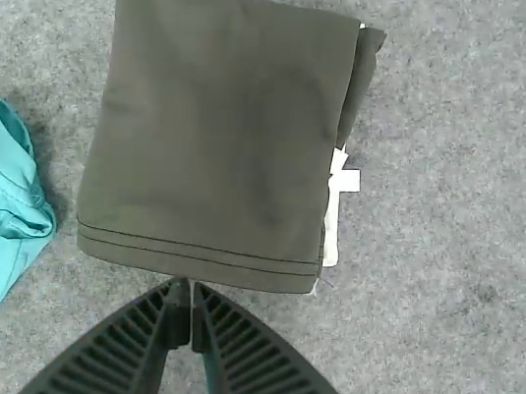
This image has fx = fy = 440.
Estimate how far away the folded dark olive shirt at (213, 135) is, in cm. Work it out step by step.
Actual size: about 13.4 cm
Endpoints: (101, 114), (330, 158)
Size in the image = sqrt((330 - 101)^2 + (158 - 114)^2) = 233 px
Depth = focal length * actual size / size in the image = 440 * 13.4 / 233 = 25.3 cm
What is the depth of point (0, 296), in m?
0.27
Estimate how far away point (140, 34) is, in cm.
25.2
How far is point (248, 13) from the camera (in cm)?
25.2
